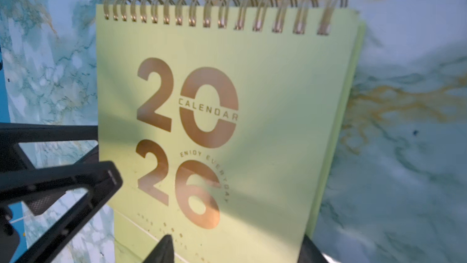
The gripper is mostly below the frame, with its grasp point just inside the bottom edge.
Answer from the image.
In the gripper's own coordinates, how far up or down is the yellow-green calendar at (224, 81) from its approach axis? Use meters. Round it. 0.06 meters up
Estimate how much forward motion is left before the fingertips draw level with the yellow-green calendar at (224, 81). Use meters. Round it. About 0.03 meters
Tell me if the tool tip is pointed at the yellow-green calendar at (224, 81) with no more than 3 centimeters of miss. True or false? False
